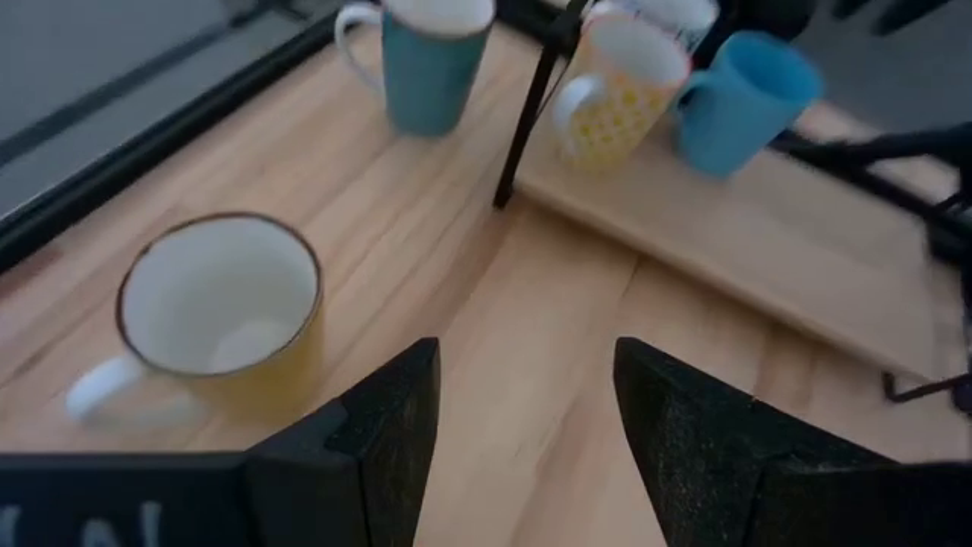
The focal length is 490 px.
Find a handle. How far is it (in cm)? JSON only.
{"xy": [116, 374], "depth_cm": 22.8}
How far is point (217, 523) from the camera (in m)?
0.035
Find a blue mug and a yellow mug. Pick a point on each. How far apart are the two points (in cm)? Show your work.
Blue mug: pixel (720, 134), depth ≈ 43.6 cm
Yellow mug: pixel (632, 66), depth ≈ 38.3 cm
Difference across the image ≈ 10.2 cm
Depth difference = 43.6 - 38.3 = 5.3 cm
Total distance = sqrt(difference across the image^2 + depth difference^2) = sqrt(10.2^2 + 5.3^2) = 11.5 cm
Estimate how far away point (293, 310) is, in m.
0.248
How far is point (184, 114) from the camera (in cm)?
41.0
